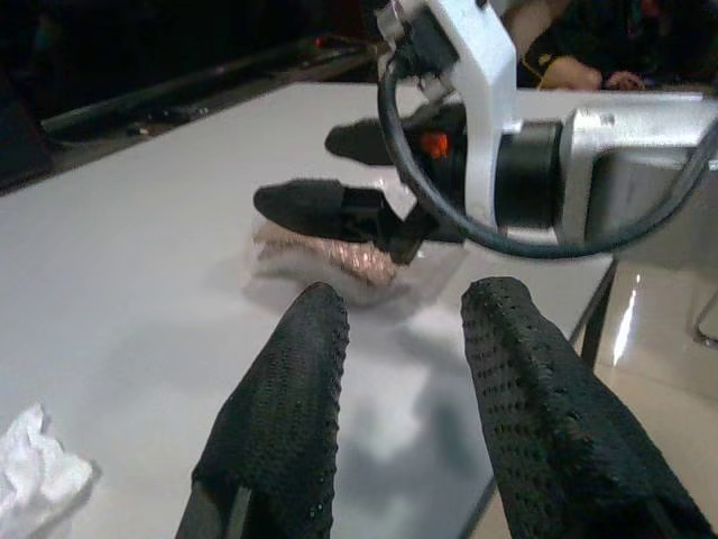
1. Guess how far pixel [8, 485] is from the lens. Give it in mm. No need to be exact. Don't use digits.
two hundred four millimetres
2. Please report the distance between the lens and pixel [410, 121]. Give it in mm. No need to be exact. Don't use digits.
one hundred eighty-six millimetres
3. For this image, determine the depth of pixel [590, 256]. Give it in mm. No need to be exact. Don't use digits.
one hundred twenty-seven millimetres
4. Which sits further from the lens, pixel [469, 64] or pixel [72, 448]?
pixel [72, 448]
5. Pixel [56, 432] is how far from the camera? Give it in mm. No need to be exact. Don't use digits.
two hundred thirty-seven millimetres
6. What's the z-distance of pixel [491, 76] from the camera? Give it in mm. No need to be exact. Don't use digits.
one hundred fifty-five millimetres
